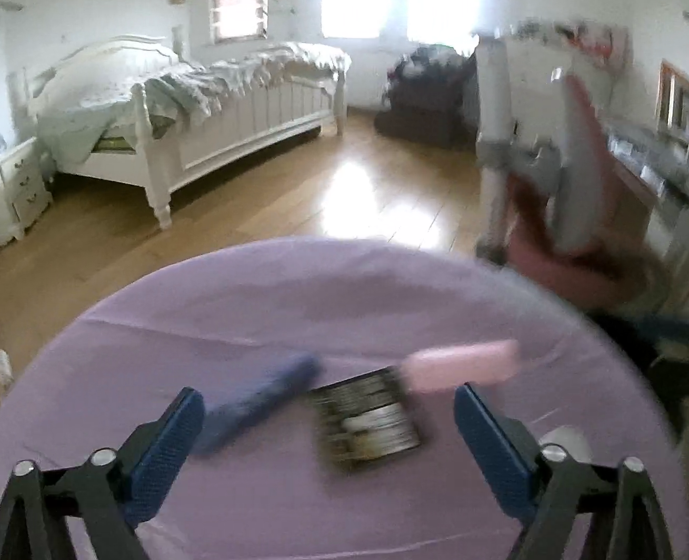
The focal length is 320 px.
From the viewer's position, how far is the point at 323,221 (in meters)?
1.463

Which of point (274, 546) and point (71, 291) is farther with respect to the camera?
point (71, 291)

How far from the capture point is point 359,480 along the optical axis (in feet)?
0.491

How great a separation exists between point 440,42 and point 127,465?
3.279m

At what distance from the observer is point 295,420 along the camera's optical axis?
0.175m

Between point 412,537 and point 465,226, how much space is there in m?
1.568

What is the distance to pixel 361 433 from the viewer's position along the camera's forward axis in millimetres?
168

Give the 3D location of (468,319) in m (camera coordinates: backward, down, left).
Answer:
(-0.240, 0.030, -0.098)

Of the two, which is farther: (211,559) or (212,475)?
(212,475)

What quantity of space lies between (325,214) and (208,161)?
681 millimetres

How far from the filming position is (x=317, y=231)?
1.393 meters

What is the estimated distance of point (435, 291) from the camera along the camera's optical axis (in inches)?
10.23

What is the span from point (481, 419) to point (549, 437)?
139 millimetres

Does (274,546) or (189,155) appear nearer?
(274,546)

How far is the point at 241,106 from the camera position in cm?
152.1

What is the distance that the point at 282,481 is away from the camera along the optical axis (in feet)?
0.479

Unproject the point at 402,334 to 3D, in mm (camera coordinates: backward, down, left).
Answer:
(-228, 39, -42)
